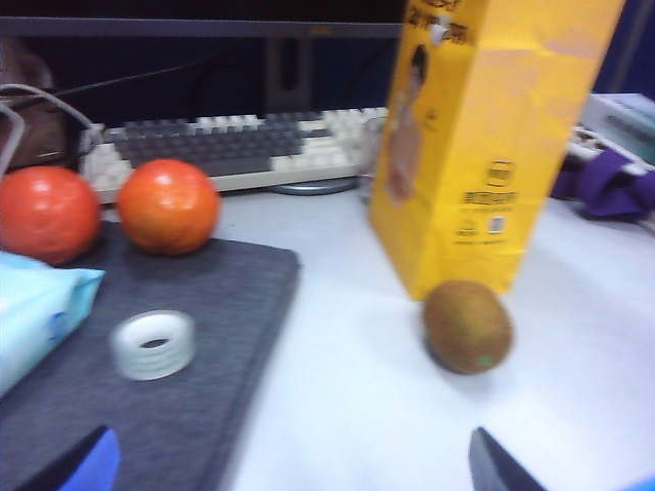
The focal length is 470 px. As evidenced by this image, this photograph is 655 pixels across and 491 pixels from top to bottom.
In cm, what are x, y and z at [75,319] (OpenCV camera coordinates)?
(-16.5, 4.9, 31.0)

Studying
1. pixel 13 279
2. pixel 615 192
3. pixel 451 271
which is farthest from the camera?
pixel 615 192

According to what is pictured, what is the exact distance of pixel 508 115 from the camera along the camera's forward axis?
0.320 meters

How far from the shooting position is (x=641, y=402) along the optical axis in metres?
0.318

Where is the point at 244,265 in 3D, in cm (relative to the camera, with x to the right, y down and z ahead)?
(-6.9, 1.7, 38.7)

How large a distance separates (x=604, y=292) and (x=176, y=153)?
1.526 feet

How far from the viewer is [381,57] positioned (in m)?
0.680

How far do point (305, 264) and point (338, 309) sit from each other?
7.1 centimetres

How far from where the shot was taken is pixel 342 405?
304mm

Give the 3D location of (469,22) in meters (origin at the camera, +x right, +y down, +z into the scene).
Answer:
(0.091, -0.144, 0.300)

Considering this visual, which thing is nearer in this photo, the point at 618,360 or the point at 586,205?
the point at 618,360

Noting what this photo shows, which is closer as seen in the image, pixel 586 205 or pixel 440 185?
pixel 440 185

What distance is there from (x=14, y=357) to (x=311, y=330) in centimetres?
18.9

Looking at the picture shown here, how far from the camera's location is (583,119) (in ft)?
1.984

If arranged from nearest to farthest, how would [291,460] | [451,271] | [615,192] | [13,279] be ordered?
[291,460] → [13,279] → [451,271] → [615,192]

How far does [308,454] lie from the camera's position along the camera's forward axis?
0.273m

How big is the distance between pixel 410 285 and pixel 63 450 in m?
0.269

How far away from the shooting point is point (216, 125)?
0.592 meters

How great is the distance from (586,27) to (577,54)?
17 millimetres

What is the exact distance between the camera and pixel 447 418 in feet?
0.983

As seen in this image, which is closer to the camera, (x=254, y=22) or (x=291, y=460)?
(x=291, y=460)

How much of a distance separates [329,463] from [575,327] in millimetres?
239

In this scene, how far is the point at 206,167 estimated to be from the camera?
527 mm
